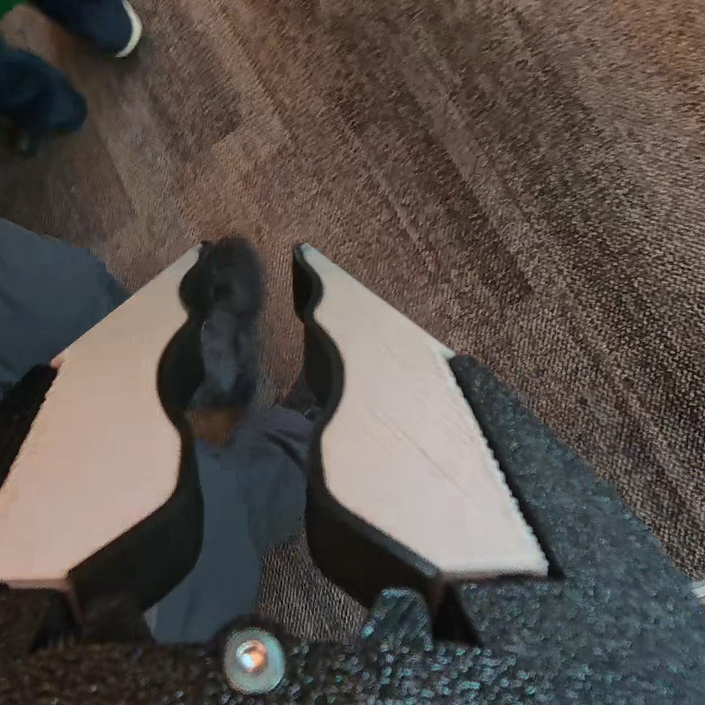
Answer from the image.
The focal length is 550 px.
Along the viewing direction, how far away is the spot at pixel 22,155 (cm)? Around 105.1 cm
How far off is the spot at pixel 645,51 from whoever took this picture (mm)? Around 848 mm
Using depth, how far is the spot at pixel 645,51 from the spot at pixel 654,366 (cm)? Around 45.3 cm
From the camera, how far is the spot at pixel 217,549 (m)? Around 0.406 m
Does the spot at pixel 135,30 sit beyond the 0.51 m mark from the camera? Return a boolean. True
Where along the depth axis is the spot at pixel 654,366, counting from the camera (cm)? Around 87.4 cm
